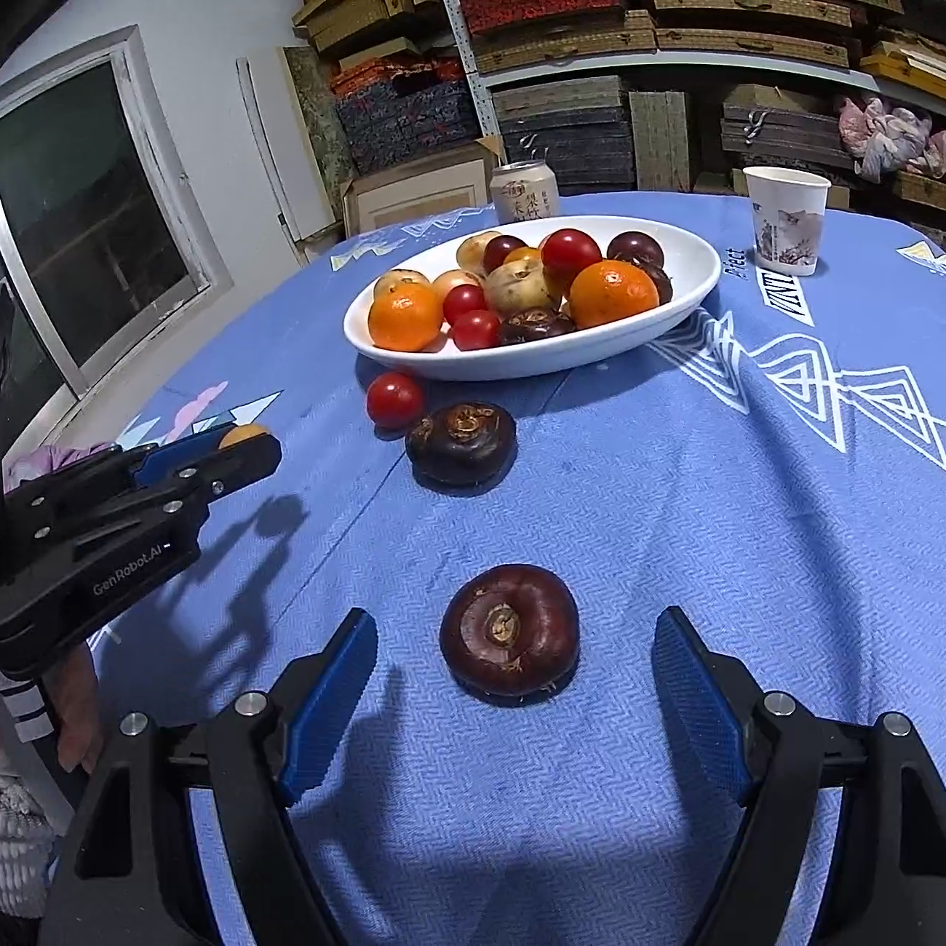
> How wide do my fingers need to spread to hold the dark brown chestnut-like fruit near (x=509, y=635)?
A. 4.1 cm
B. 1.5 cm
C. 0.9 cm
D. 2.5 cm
A
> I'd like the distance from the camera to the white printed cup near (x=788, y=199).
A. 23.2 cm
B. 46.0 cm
A
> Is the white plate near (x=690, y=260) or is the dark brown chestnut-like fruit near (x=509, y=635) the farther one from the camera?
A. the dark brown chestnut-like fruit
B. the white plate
B
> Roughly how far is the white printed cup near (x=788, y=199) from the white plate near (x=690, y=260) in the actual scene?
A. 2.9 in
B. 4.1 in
B
